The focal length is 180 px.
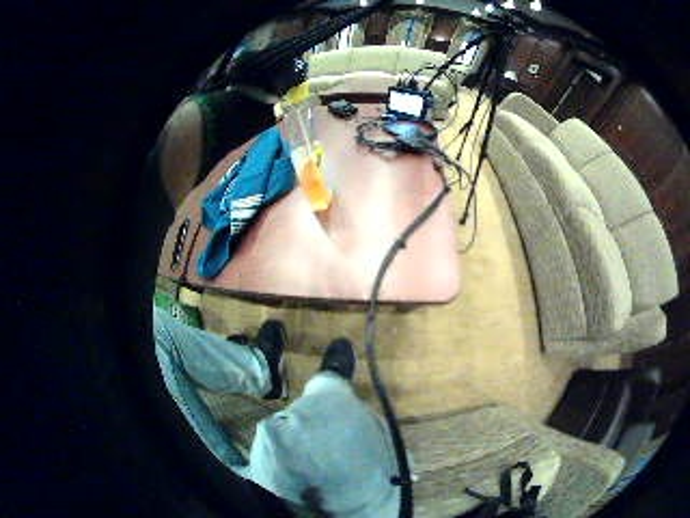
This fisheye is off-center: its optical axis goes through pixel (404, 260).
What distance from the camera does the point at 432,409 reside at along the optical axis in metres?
0.677

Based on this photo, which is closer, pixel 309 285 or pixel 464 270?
pixel 309 285

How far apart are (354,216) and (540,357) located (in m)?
1.245

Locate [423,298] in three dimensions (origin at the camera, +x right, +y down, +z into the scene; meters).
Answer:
(0.029, 0.057, 0.264)

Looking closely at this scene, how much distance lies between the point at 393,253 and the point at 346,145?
0.282 m

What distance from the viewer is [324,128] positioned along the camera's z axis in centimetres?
35.2

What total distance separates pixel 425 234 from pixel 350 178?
180 mm

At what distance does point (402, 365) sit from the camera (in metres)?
0.735

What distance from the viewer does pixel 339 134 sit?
0.344m

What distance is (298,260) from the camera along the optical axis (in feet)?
0.850

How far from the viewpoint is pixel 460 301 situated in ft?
2.791

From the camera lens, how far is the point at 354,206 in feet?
0.953

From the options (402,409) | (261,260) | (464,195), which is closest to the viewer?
(261,260)

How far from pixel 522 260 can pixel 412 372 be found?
0.906 m

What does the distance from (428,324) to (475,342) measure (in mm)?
273

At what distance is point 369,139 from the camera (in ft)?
1.124

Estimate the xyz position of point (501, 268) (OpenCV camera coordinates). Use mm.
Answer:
(556, 43, 920)

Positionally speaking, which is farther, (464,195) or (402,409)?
(464,195)

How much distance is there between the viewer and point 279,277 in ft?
0.805

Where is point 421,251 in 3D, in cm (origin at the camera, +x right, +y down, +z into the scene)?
(2.7, -1.5, 28.0)

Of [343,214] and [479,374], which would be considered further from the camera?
[479,374]

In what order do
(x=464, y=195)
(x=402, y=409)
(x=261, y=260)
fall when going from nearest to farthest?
(x=261, y=260), (x=402, y=409), (x=464, y=195)

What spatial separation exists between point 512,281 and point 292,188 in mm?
1083
